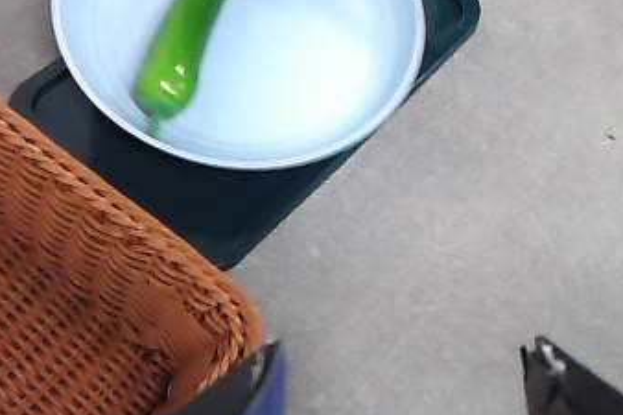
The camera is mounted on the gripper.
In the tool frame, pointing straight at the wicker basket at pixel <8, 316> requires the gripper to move down.
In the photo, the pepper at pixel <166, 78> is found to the left of the gripper.
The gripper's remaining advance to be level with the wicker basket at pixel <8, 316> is 9.8 in.
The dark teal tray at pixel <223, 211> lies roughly 13.6 in from the fingertips.
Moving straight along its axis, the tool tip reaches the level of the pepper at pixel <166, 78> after 13.9 in.
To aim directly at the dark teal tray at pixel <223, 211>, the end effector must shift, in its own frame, down.
